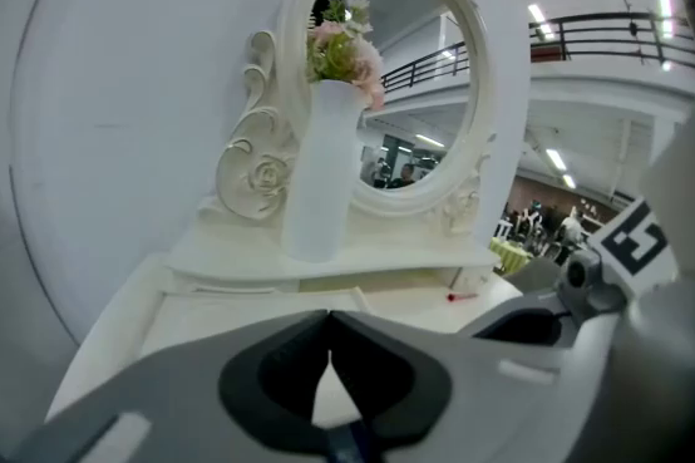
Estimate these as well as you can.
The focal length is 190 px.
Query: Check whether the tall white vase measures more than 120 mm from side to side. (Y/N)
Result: N
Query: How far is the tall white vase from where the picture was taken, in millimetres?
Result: about 241 mm
